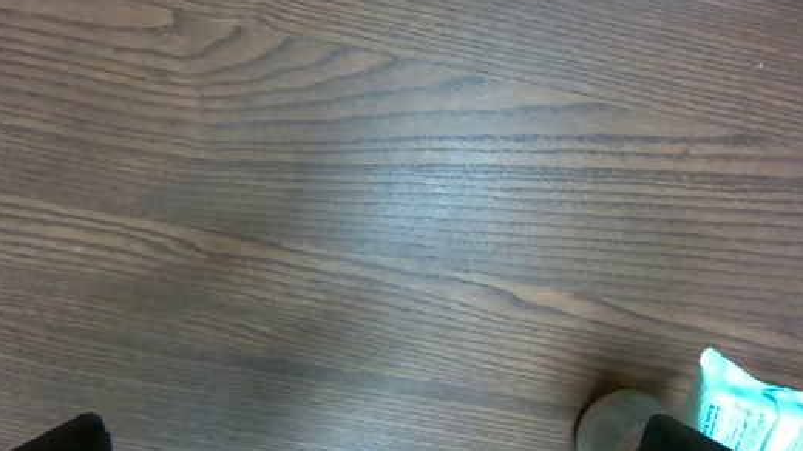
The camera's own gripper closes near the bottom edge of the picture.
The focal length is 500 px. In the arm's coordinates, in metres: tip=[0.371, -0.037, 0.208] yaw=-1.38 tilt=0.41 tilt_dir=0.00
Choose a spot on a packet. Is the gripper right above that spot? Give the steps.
Packet: pixel (763, 433)
Spot straight below the gripper: (335, 300)
Error right in the image ~ 0.270 m
Error up in the image ~ -0.082 m
Image right, in the arm's axes = (cos(yaw), sin(yaw)) = (cos(-1.38), sin(-1.38)) = (0.190, -0.982)
Image up, in the arm's axes = (-sin(yaw), cos(yaw)) = (0.982, 0.190)
Move = error right * image right + error up * image up = 0.270 * (0.190, -0.982) + (-0.082) * (0.982, 0.190) = (-0.029, -0.281) m
Goal = tip + move = (0.371, -0.037) + (-0.029, -0.281) = (0.342, -0.318) m
Distance to move = sqrt((-0.029)**2 + (-0.281)**2) = 0.282 m
Lined up (within 0.02 m)? 0.282 >= 0.02, so no
